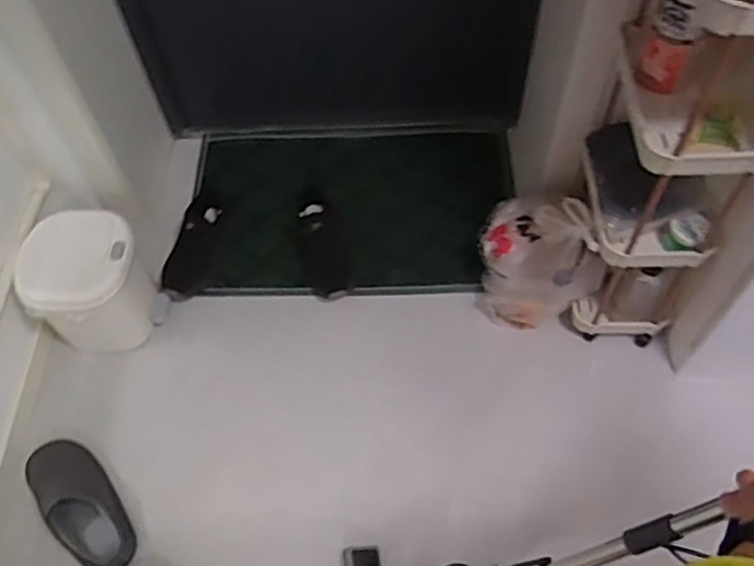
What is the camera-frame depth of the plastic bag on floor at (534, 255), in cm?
131.7
